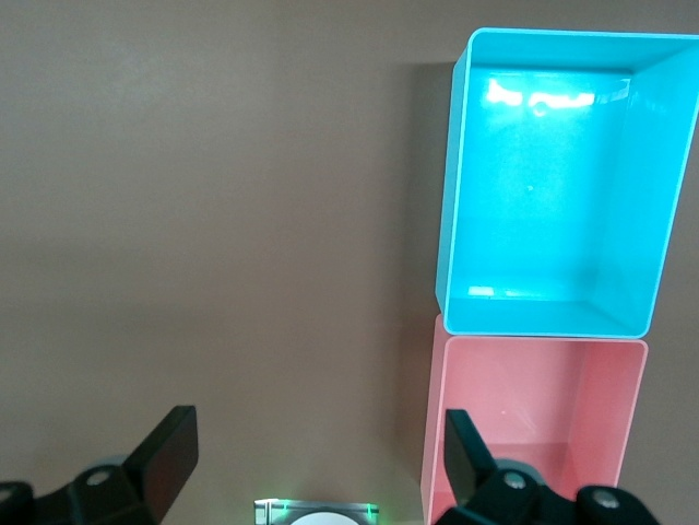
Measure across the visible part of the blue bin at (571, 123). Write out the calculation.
Real size ≈ 32.1 cm
Opposite edges: (555, 335), (579, 32)
Size in pixels = sqrt((579 - 555)^2 + (335 - 32)^2) = 304 px
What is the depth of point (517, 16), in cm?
48.9
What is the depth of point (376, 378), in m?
0.61
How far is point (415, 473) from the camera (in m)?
0.65
